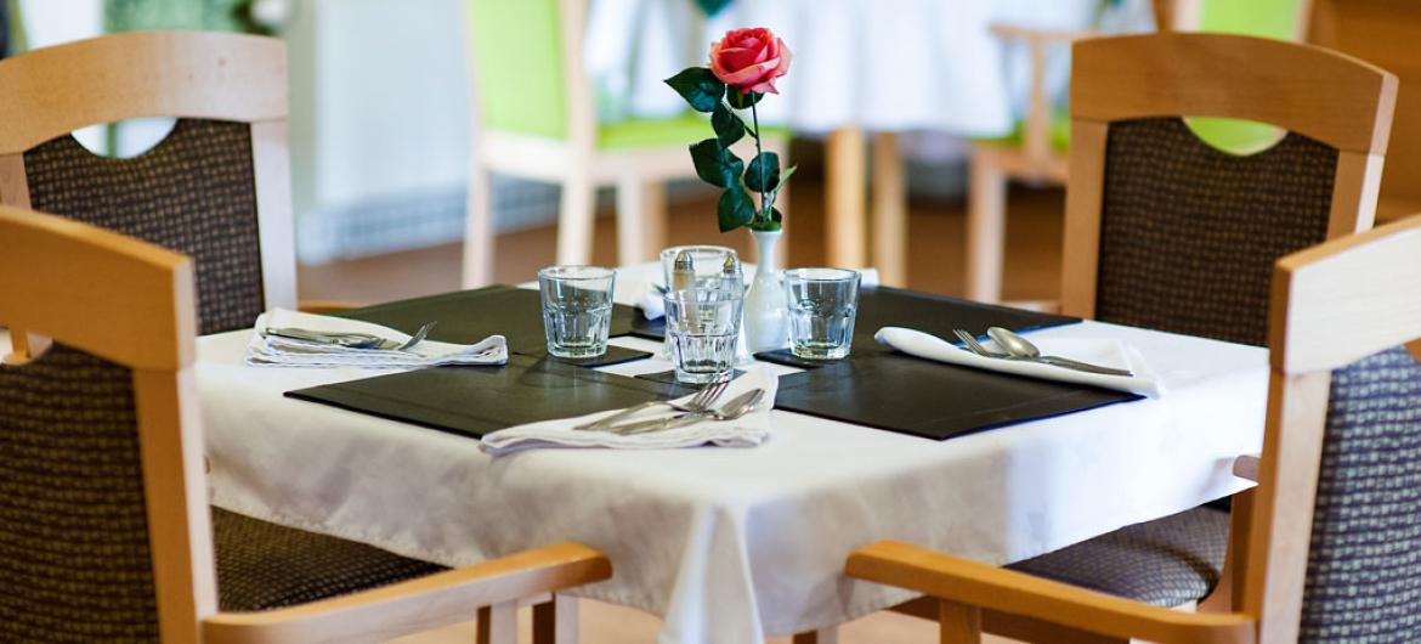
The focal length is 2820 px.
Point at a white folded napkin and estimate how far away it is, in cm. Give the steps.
Pixel: (651, 440)
Opposite edges: (483, 448), (774, 406)
Span in pixels = sqrt((774 - 483)^2 + (448 - 406)^2) = 294 px
True span ≈ 22.8 cm
Depth = focal length * true span / span in pixels = 2820 * 22.8 / 294 = 218.7 cm
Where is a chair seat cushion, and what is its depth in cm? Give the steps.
Pixel: (298, 565)
Opposite edges: (218, 559), (440, 570)
Span in pixels = sqrt((440 - 218)^2 + (570 - 559)^2) = 222 px
True span ≈ 19.5 cm
Depth = focal length * true span / span in pixels = 2820 * 19.5 / 222 = 247.7 cm
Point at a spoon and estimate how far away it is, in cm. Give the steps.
Pixel: (696, 417)
Opposite edges: (604, 429), (763, 397)
Span in pixels = sqrt((763 - 604)^2 + (429 - 397)^2) = 162 px
True span ≈ 13.1 cm
Depth = focal length * true span / span in pixels = 2820 * 13.1 / 162 = 228.0 cm
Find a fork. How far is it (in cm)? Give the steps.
Pixel: (686, 407)
Opposite edges: (573, 428), (729, 385)
Span in pixels = sqrt((729 - 573)^2 + (428 - 385)^2) = 162 px
True span ≈ 13.2 cm
Depth = focal length * true span / span in pixels = 2820 * 13.2 / 162 = 229.8 cm
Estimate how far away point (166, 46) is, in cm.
299.7
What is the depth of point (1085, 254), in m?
3.094
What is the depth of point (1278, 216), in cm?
294.5
